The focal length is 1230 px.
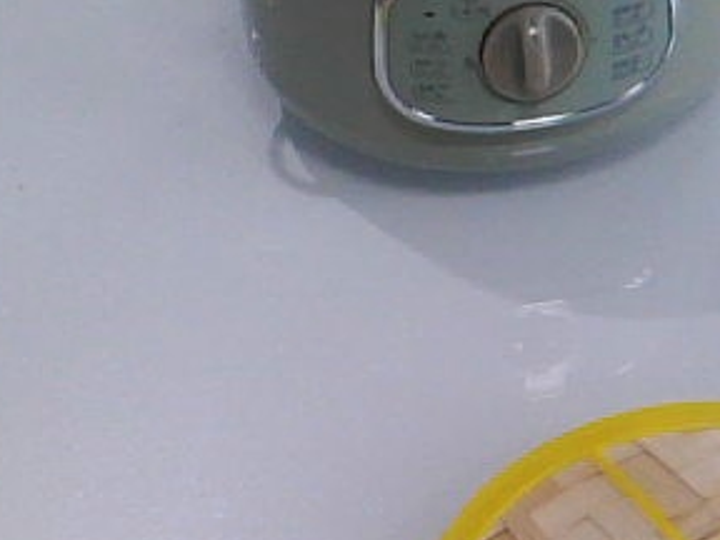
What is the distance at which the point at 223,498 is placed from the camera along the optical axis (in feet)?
1.52

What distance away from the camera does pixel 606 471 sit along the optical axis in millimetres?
422

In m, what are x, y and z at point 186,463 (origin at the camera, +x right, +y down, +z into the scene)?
(-0.068, 0.076, 0.476)

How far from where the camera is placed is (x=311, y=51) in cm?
53.6

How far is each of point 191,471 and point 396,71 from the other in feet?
0.59

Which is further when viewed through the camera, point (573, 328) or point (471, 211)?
point (471, 211)

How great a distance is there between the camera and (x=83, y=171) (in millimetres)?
615

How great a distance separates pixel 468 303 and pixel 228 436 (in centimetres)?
11.7

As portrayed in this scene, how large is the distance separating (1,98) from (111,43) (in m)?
0.07

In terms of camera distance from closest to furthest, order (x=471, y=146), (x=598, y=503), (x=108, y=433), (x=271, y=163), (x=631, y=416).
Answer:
(x=598, y=503), (x=631, y=416), (x=108, y=433), (x=471, y=146), (x=271, y=163)

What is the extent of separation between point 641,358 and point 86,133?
0.31 m

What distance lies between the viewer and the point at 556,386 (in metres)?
0.48

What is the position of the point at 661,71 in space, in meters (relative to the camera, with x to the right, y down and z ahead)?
(0.125, -0.082, 0.521)

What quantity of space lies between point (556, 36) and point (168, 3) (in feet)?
0.98

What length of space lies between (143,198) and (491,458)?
8.98 inches

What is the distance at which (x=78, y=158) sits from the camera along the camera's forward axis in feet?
2.04

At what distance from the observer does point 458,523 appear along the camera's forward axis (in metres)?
0.42

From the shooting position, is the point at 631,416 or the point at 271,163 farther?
the point at 271,163

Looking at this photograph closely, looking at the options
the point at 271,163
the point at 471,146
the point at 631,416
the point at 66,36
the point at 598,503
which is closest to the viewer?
the point at 598,503

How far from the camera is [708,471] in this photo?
0.41 m

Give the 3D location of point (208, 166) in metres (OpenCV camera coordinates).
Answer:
(-0.074, -0.050, 0.605)

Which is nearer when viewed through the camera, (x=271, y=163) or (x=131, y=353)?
(x=131, y=353)

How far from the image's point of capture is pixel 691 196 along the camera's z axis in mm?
553
